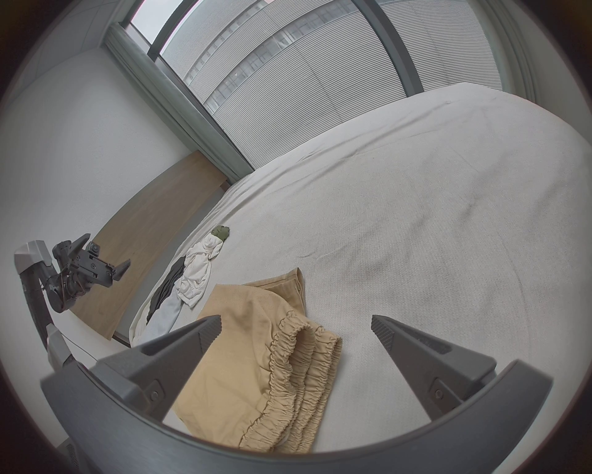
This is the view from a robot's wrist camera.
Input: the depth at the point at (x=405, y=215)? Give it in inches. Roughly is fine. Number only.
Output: 7
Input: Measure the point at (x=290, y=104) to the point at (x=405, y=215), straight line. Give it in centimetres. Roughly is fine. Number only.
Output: 116
